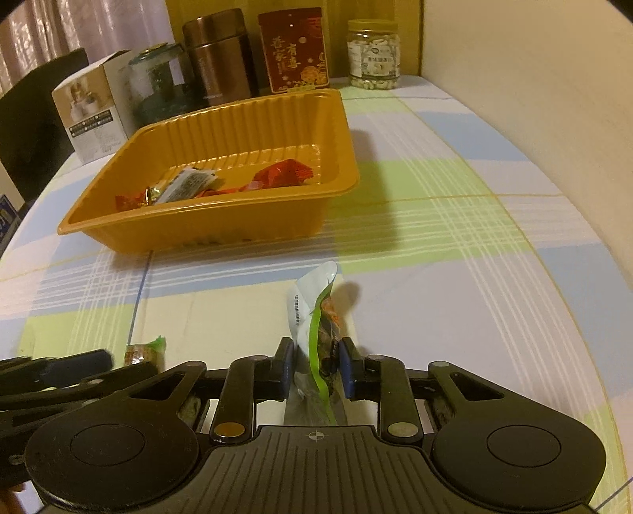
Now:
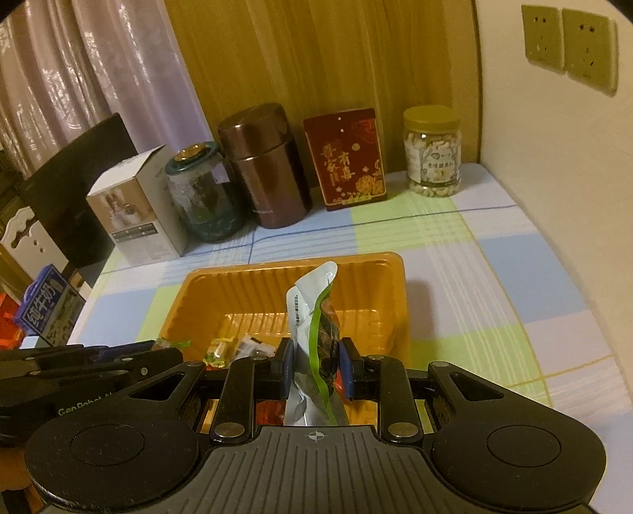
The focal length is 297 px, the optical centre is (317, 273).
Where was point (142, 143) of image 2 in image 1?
hidden
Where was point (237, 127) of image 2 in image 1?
[199, 19]
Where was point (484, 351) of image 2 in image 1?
[426, 172]
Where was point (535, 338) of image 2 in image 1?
[479, 170]
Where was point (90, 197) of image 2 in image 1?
[55, 91]
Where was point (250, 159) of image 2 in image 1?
[207, 46]
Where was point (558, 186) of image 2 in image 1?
[489, 70]
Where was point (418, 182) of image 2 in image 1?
[360, 76]
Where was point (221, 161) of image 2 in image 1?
[179, 55]
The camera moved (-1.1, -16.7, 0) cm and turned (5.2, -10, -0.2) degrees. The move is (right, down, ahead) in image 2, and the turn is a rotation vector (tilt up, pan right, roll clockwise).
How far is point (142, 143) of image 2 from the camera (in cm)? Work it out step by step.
Match in image 1: hidden, so can't triangulate
Depth by eye ≈ 123.5 cm
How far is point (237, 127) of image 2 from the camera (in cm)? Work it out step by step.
Match in image 1: (199, 19)
Lens distortion: too large to triangulate
Depth by eye ≈ 38.7 cm
